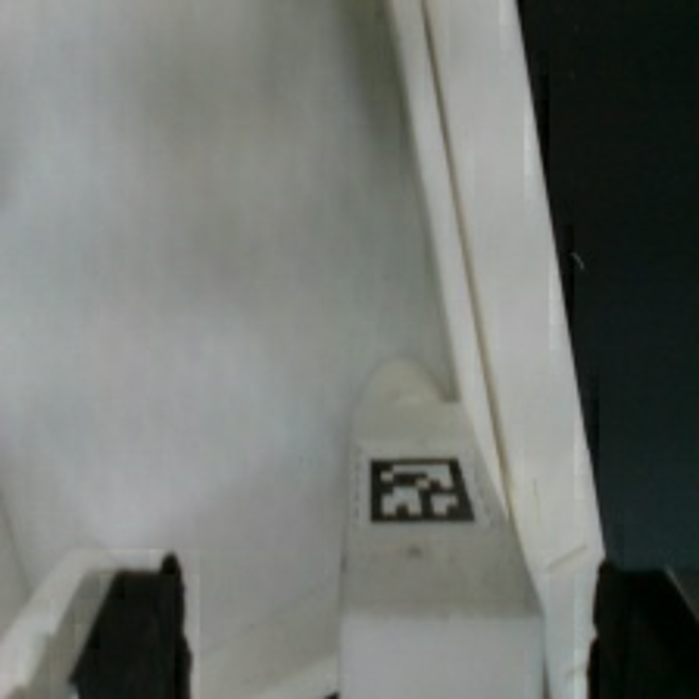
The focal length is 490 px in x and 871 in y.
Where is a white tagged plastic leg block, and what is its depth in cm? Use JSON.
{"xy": [441, 600], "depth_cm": 7.6}
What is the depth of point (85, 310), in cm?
16.1
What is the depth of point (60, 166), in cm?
15.6
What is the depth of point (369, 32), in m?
0.148
